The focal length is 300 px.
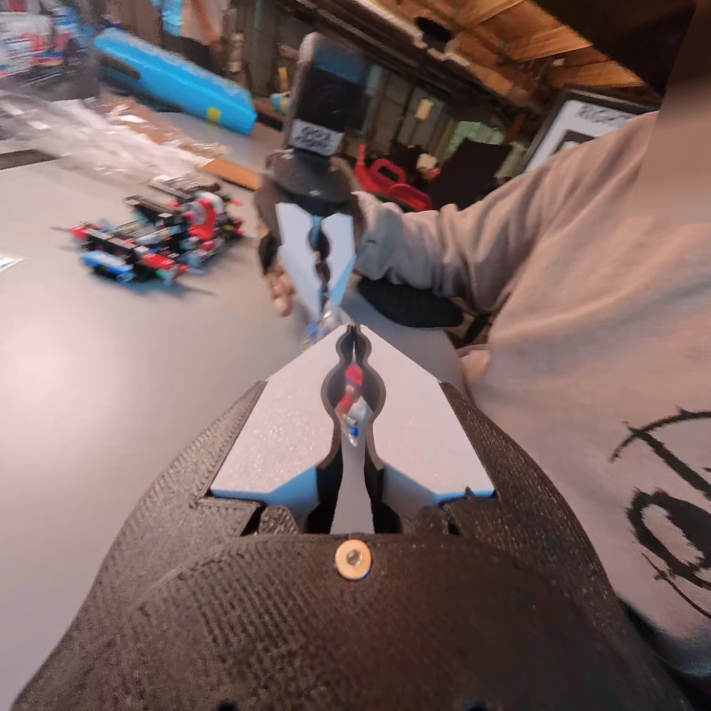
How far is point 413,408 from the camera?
8.6 centimetres

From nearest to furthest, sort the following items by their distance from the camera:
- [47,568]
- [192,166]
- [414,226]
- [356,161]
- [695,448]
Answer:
[47,568] < [695,448] < [414,226] < [192,166] < [356,161]

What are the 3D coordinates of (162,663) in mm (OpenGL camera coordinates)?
(-26, -41, -40)

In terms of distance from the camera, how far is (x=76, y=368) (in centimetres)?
19.6

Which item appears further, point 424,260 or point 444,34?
point 444,34

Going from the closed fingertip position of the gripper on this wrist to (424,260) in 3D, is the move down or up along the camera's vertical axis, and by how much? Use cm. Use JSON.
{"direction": "up", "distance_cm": 13.2}

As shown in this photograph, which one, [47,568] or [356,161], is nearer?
[47,568]

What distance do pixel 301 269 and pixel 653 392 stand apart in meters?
0.262

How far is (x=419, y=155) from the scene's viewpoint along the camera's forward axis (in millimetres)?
4503

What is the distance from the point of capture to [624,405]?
0.216m

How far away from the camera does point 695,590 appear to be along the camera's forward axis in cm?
18.1

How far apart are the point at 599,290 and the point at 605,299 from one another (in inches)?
0.50

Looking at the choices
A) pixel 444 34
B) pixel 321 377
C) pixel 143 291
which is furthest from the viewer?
pixel 444 34

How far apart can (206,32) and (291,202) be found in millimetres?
3022

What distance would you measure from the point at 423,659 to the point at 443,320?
17.49 inches

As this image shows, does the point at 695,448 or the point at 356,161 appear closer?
the point at 695,448

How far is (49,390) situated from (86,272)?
144 mm

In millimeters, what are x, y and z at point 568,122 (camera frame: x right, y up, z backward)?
(444, 485, -620)

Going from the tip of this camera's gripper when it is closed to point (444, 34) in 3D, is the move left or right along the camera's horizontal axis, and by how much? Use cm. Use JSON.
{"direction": "right", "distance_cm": 86.5}

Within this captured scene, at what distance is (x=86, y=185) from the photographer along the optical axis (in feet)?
1.297

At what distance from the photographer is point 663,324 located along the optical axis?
212 millimetres

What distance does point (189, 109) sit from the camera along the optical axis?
34.63 inches

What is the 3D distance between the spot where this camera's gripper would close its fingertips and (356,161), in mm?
5453

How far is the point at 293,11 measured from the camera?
461.3 cm

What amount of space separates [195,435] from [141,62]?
1.106 m

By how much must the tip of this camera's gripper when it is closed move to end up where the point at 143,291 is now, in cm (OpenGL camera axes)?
(-19.8, 4.6, -12.6)

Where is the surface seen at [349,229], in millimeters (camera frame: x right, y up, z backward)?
(-5, 108, -255)
